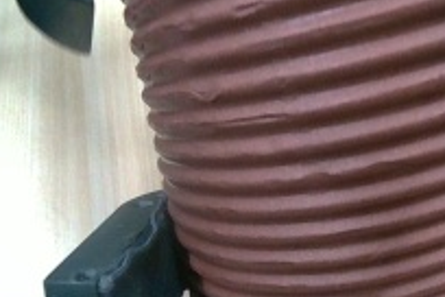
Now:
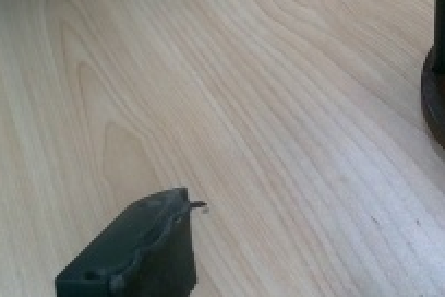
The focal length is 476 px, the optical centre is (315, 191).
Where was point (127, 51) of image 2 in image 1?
hidden
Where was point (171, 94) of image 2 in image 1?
hidden
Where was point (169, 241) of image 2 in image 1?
on the gripper
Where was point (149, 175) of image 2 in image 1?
hidden
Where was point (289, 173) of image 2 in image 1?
out of view
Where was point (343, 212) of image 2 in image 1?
out of view
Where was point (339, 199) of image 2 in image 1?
out of view
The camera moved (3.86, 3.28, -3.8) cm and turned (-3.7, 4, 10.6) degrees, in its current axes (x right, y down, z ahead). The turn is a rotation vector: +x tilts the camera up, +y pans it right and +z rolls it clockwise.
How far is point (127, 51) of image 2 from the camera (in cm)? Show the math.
Match in image 1: hidden, so can't triangulate
Estimated depth ≈ 28.0 cm
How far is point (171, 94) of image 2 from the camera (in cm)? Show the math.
Match in image 1: hidden, so can't triangulate
Estimated depth ≈ 25.5 cm
